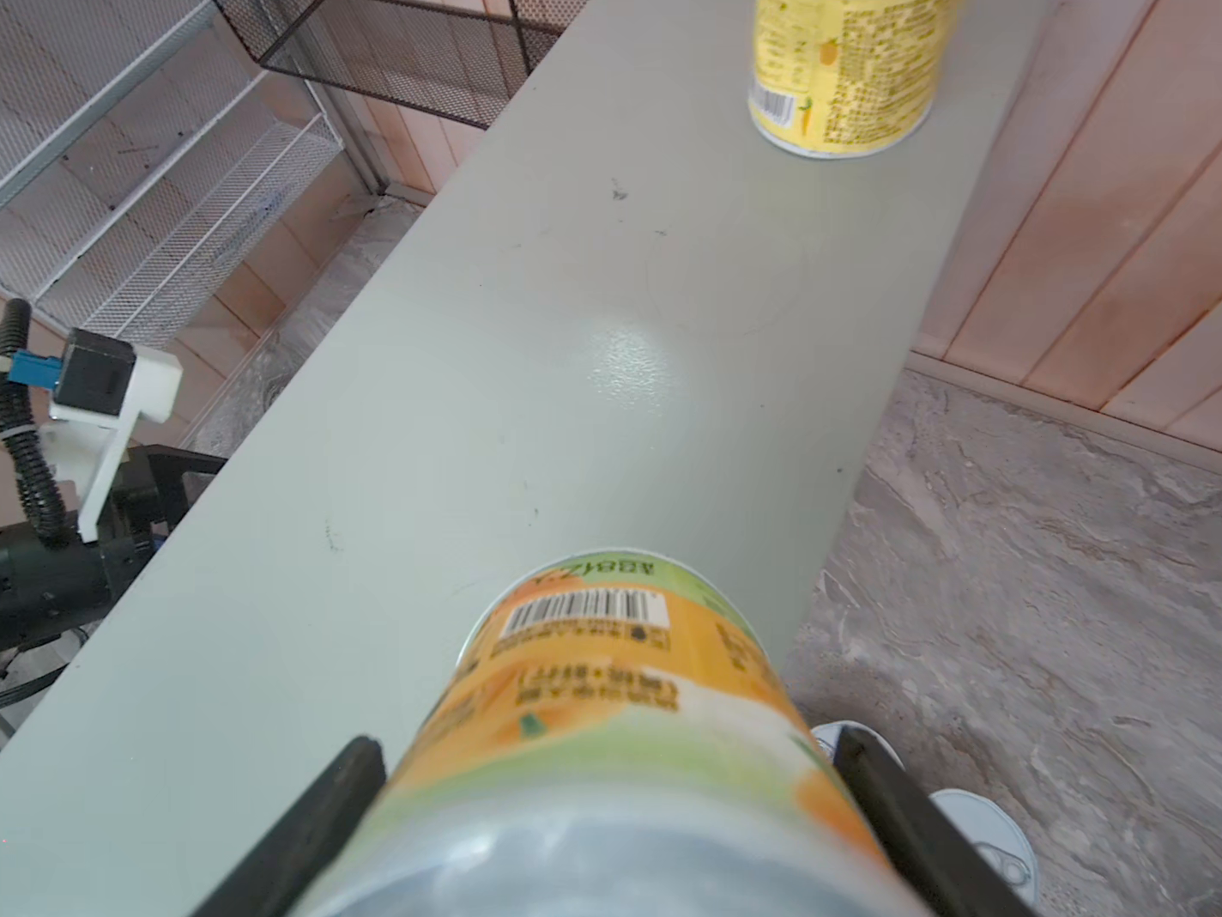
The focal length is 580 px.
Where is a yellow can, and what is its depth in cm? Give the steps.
Position in the image: (860, 0)
Edges: (754, 33), (944, 49)
Size in the image = √((944 - 754)² + (49 - 33)²) = 191 px
Actual size ≈ 6.5 cm
Distance from the camera = focal length · actual size / size in the image = 580 · 6.5 / 191 = 19.7 cm
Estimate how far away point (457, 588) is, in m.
0.187
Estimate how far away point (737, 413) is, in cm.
19.5
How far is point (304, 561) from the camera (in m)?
0.200
